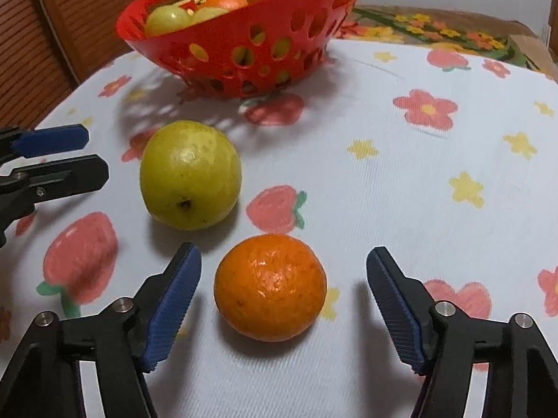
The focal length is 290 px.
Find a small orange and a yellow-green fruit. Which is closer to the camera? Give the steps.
Small orange: pixel (270, 292), depth ≈ 9.7 cm
Yellow-green fruit: pixel (190, 174), depth ≈ 13.2 cm
Comparison: 9.7 < 13.2
Answer: small orange
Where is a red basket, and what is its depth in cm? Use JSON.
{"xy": [243, 46], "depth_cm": 17.6}
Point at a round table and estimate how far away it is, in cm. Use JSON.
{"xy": [457, 165], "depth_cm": 16.6}
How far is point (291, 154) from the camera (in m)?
0.197
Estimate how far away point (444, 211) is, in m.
0.146
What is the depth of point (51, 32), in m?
0.565
